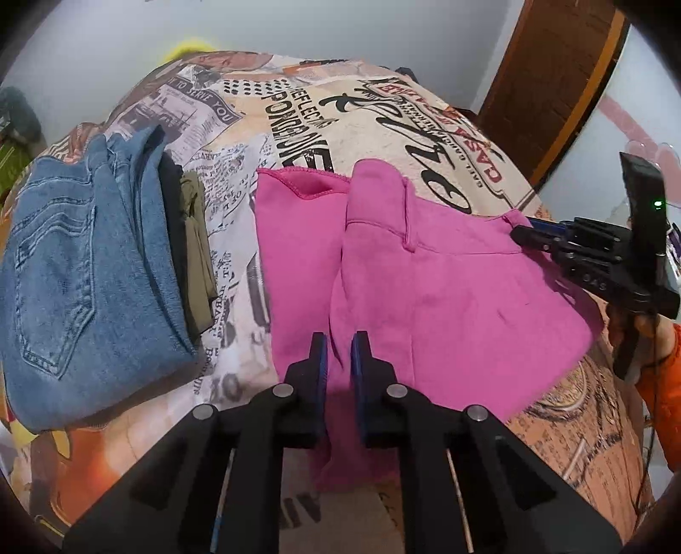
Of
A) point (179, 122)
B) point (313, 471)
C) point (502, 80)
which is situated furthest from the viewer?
point (502, 80)

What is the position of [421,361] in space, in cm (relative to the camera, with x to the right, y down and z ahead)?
(3.9, 4.3, 12.0)

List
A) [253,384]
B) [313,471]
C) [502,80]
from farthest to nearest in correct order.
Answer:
1. [502,80]
2. [253,384]
3. [313,471]

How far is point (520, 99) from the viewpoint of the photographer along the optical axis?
126.2 centimetres

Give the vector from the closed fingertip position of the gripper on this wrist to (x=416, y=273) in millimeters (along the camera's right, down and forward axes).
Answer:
(42, -35, 11)

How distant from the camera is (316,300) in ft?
0.418

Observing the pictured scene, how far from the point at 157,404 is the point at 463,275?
21.2 centimetres

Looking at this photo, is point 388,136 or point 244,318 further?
point 388,136

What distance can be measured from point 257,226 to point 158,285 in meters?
0.073

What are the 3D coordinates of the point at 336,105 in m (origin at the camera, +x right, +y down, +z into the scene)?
(-0.007, -0.237, 0.312)

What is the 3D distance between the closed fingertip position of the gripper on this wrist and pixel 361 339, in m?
0.031

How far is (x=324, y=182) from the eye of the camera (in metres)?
0.162

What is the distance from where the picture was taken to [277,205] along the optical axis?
0.151 m

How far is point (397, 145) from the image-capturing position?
22.7 centimetres

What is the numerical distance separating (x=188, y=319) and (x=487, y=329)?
189 mm

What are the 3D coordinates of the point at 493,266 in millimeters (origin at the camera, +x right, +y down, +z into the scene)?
(115, -6, 173)

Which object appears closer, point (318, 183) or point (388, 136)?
point (318, 183)

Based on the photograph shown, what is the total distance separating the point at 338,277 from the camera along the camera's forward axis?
0.428 ft

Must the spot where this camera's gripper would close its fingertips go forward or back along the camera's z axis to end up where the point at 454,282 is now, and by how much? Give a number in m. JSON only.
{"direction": "forward", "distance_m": 0.019}

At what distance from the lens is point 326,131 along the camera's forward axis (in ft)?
0.701

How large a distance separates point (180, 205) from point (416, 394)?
0.227 meters

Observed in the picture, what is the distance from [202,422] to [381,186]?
0.499 feet

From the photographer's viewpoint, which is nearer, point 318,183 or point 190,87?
point 318,183

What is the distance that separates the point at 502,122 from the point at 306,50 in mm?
1553

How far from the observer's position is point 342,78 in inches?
14.19

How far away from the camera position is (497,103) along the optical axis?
146.6 cm

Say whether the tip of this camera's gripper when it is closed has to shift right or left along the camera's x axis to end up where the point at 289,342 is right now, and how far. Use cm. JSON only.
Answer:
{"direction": "left", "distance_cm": 2.5}
